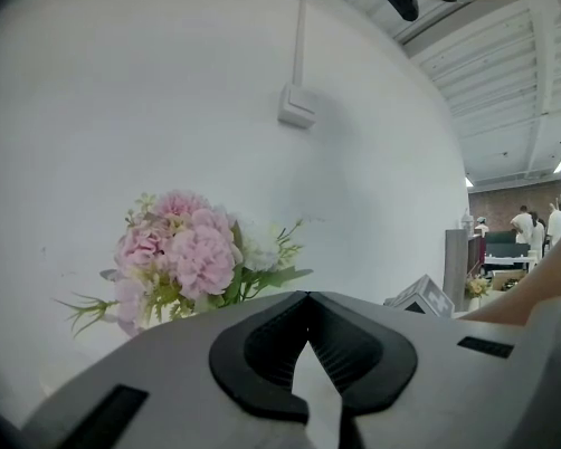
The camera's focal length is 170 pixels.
- From the camera's point of view, which is nearer: pixel x=392, y=69 or pixel x=252, y=248?
= pixel x=252, y=248
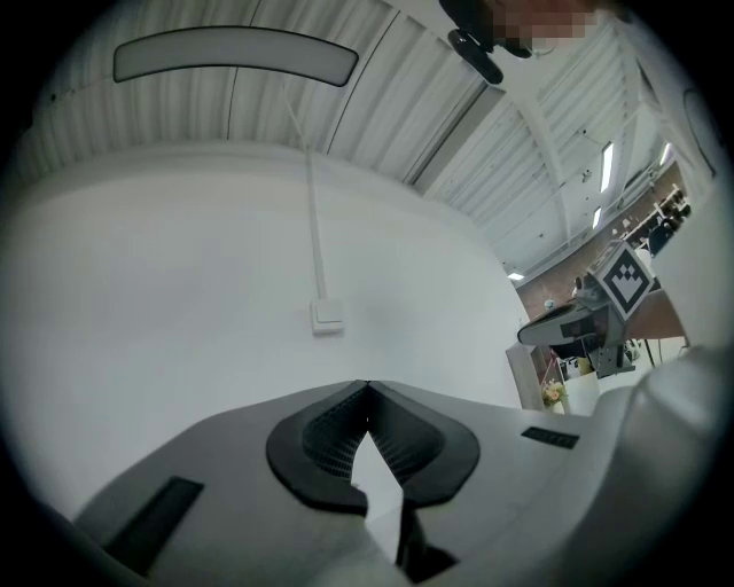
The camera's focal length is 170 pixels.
- From the camera's point of view, which is nearer: pixel x=379, y=153 or pixel x=504, y=178?
= pixel x=379, y=153
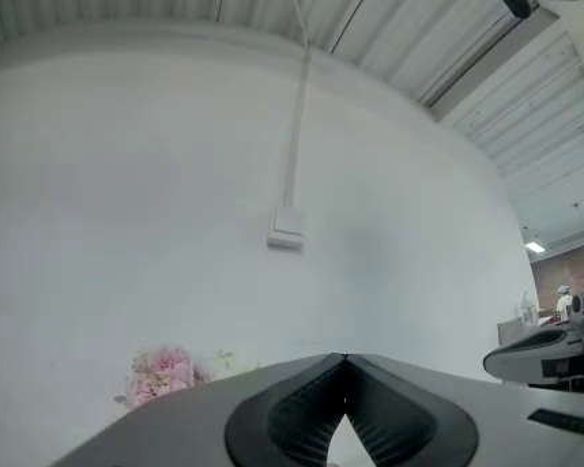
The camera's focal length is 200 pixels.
- From the camera's point of view, which is nearer: pixel x=375, y=74 or pixel x=196, y=309?
= pixel x=196, y=309
